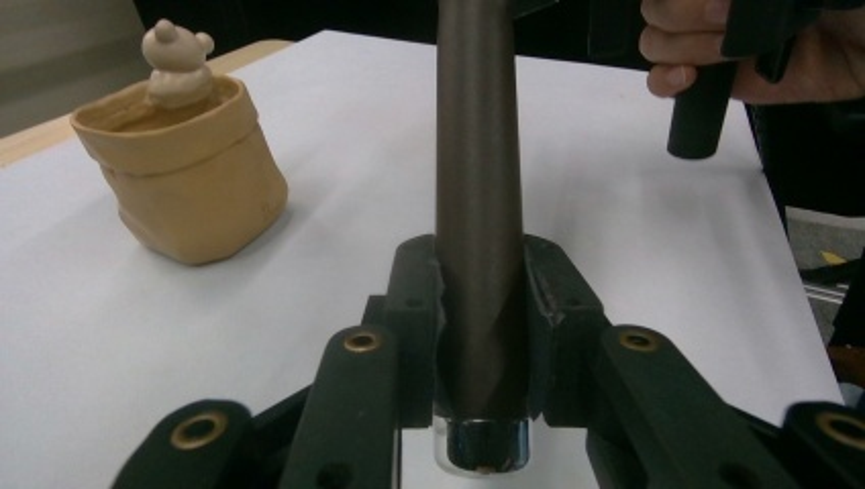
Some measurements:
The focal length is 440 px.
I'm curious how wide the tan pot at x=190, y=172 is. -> 7.3 centimetres
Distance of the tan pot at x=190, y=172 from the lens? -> 20.2 centimetres
